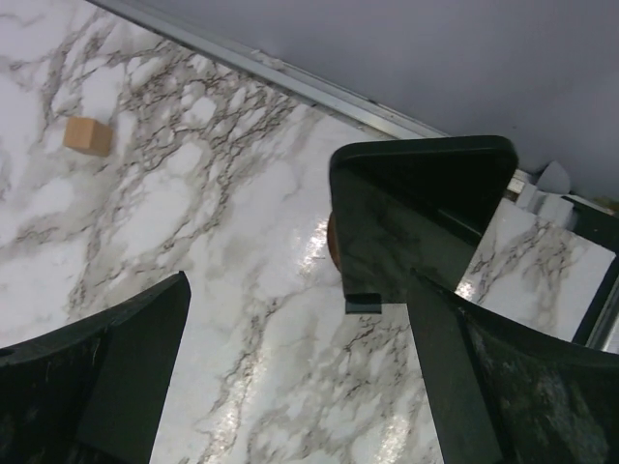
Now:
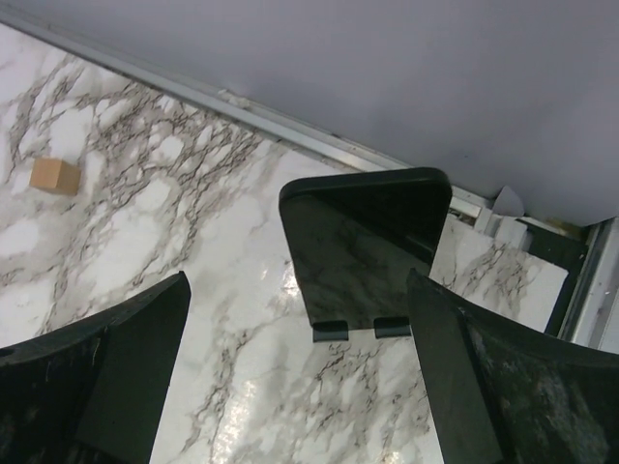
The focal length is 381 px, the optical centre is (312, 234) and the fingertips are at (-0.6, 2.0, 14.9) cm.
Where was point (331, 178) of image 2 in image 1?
[378, 144]
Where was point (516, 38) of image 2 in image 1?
out of view
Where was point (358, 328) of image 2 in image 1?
[390, 301]
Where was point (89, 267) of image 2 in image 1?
[121, 229]
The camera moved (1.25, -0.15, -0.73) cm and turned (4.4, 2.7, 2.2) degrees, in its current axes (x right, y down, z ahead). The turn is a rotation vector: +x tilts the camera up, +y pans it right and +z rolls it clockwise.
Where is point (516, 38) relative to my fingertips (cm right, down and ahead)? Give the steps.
Match in image 1: out of view, so can't triangulate
Depth ≈ 18.1 cm
Right of the camera ≈ 9.9 cm
Down from the camera ≈ -9.5 cm
Offset = (right, down, depth) - fingertips = (9.9, -9.5, 18.1) - (-0.6, 2.0, 14.9) = (10.5, -11.5, 3.2) cm
Is that point where the fingertips would close? no
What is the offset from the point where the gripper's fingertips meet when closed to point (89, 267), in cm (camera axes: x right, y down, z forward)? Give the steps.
Match in image 1: (121, 229)
Lens distortion: small
Without the rotation = (121, 229) rotated by (-4.4, -2.7, -2.2) degrees = (98, 266)
Shift in x = 98 - 89 = 9 px, too small to triangulate
Depth ≈ 32.0 cm
Right of the camera ≈ -18.9 cm
Down from the camera ≈ 2.8 cm
Offset = (right, down, depth) - fingertips = (-18.9, 2.8, 32.0) - (-0.6, 2.0, 14.9) = (-18.3, 0.8, 17.1) cm
Is that point where the fingertips would close? no
